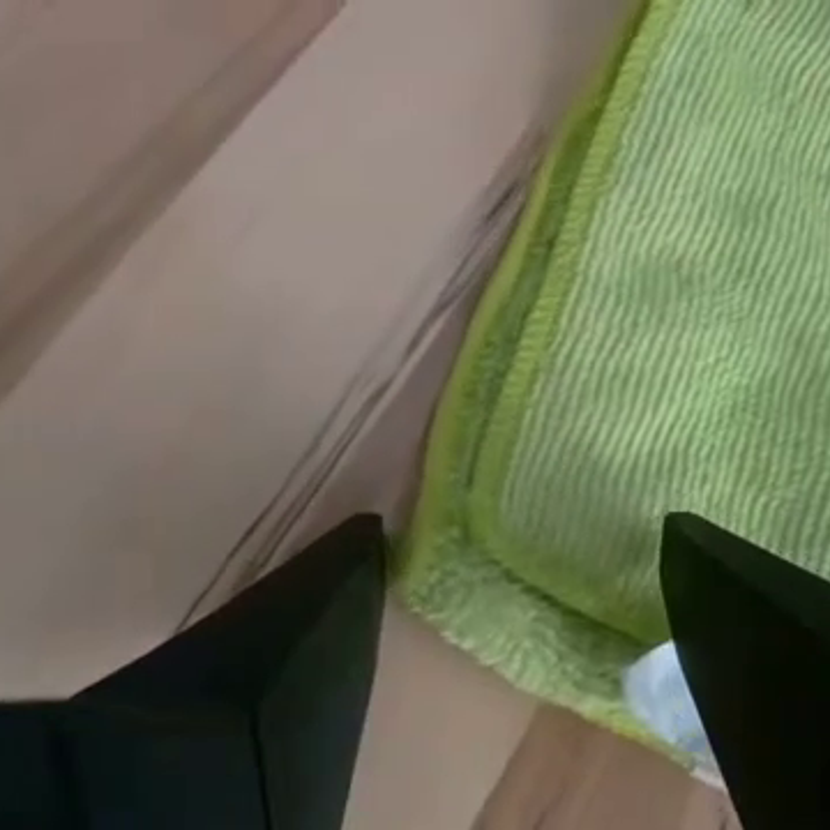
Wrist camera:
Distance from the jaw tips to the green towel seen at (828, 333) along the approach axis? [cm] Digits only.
2.9
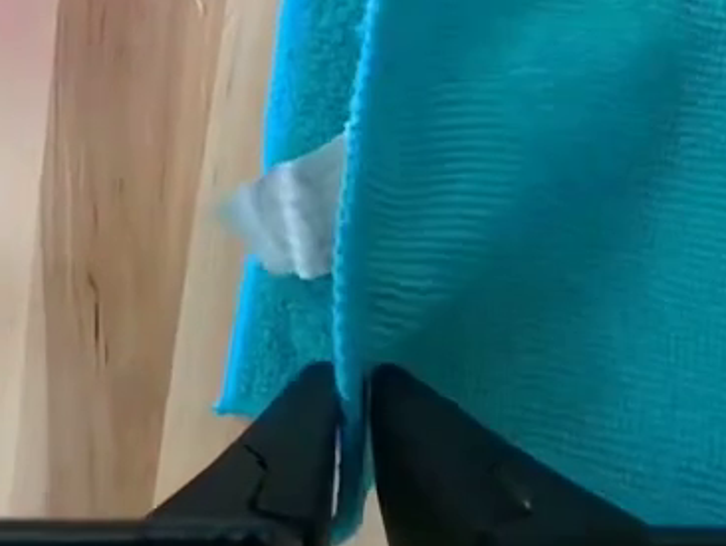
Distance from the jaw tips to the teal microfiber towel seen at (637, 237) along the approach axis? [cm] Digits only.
1.0
